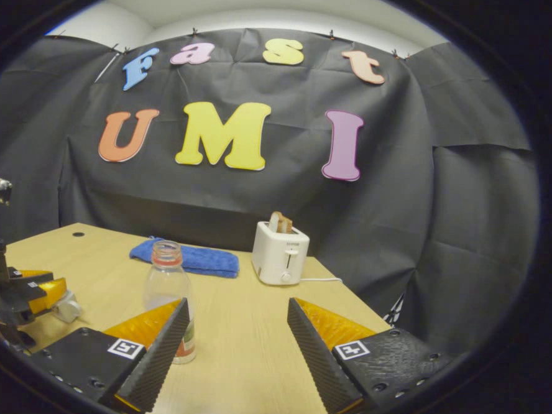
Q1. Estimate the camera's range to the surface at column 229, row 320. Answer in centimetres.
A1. 32.3 cm.

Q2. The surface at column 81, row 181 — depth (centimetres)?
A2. I'd estimate 63.6 cm.

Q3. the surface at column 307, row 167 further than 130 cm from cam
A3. No.

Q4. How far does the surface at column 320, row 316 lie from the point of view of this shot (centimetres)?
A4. It's 11.1 cm away.

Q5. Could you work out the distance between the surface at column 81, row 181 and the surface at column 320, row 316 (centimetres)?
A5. Just about 116.2 cm.

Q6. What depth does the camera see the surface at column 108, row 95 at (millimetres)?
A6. Somewhere near 634 mm.

